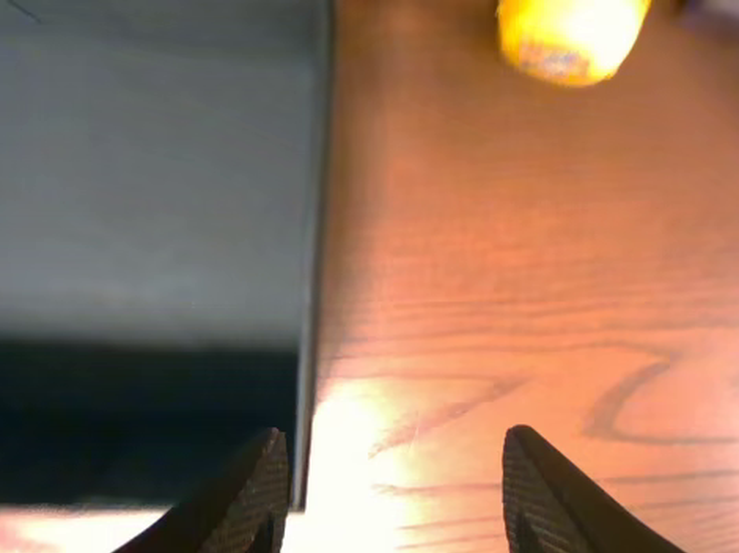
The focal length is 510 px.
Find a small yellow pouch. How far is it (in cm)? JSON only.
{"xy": [573, 32], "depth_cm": 20.0}
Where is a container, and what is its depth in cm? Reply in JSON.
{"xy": [95, 173], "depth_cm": 23.6}
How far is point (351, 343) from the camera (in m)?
0.263
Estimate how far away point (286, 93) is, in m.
0.240
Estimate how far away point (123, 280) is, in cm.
24.6
